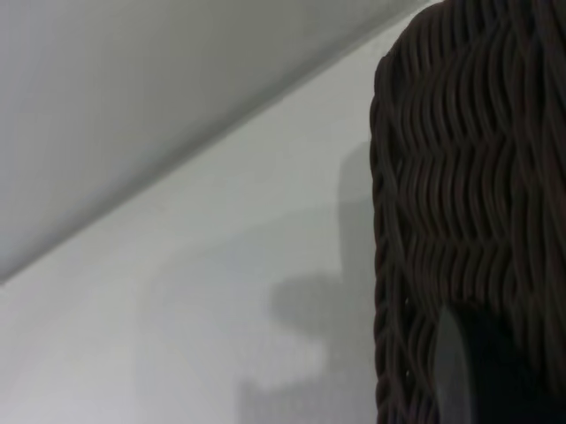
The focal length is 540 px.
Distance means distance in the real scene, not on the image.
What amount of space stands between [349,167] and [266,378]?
0.448ft

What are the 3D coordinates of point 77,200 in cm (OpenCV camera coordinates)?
(-14.5, -1.3, 37.3)

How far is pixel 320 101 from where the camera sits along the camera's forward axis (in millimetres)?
355

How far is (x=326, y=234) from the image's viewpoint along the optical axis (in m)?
0.328

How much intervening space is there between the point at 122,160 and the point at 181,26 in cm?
10.7

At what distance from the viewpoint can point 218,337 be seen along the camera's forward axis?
12.68 inches

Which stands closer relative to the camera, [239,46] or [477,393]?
[477,393]

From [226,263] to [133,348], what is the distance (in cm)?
7.5

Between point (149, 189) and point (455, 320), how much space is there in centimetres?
28.1

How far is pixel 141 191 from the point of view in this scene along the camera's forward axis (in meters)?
0.363

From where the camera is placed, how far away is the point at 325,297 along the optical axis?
1.045 feet

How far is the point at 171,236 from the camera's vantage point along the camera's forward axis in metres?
0.346

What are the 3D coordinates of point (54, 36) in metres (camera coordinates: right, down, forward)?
(-0.121, -0.094, 0.282)

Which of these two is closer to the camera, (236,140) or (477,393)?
(477,393)

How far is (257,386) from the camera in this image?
31.2cm

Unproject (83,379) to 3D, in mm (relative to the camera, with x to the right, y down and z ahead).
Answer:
(-123, 97, 329)

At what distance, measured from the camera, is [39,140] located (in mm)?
332

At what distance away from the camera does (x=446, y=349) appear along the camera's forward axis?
0.387 ft

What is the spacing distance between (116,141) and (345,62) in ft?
0.526

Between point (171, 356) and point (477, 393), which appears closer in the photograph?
point (477, 393)

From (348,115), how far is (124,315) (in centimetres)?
18.9
